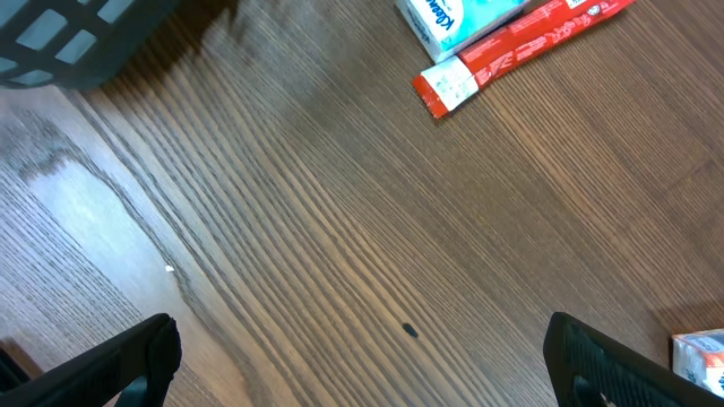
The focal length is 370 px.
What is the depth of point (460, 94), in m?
0.24
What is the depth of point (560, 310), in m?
0.25
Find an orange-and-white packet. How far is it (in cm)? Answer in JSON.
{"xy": [448, 83], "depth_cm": 24.1}
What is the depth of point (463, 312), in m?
0.25
